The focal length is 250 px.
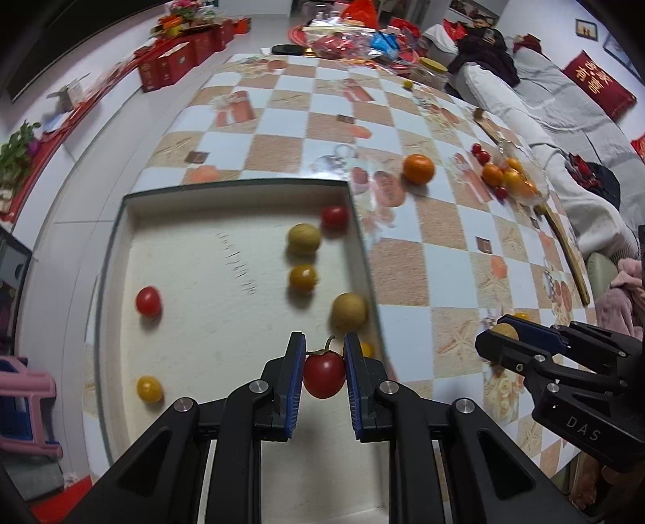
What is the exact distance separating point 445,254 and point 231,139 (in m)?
0.277

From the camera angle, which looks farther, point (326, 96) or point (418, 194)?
point (326, 96)

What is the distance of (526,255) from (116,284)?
47.6 centimetres

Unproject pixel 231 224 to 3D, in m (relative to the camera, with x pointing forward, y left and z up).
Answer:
(0.205, 0.082, 0.045)

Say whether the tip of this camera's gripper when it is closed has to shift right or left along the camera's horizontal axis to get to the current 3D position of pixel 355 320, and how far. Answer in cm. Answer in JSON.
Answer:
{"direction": "right", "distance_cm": 2.2}

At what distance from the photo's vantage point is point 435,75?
58.8 cm

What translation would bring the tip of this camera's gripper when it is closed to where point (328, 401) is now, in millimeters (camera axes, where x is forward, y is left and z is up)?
(37, -3, -59)

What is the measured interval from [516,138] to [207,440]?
0.746m

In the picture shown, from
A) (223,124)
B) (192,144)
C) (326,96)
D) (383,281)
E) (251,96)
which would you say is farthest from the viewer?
(326,96)

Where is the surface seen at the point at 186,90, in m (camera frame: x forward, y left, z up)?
(1.003, 0.829, 1.102)

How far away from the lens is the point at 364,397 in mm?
75

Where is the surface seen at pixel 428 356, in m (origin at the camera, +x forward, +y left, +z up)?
(0.196, -0.091, -0.071)

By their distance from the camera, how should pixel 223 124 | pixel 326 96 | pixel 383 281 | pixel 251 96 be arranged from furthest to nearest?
pixel 326 96, pixel 251 96, pixel 223 124, pixel 383 281

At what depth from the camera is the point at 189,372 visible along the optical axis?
0.509ft

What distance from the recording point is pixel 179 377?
152 mm

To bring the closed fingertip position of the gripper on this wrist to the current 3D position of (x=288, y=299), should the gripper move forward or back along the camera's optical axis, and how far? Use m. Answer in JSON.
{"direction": "forward", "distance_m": 0.060}

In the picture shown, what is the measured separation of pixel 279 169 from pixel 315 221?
3.14 inches

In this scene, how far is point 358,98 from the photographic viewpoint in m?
0.333

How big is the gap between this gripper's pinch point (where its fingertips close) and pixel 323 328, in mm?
58

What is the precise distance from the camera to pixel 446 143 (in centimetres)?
32.2

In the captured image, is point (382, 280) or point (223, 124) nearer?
point (382, 280)

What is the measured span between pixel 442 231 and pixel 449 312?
0.299 feet

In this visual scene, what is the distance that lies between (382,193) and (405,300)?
119 mm

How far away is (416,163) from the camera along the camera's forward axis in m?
0.244

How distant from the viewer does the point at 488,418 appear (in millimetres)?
56

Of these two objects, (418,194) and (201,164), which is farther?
(418,194)

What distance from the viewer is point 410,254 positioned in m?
0.231
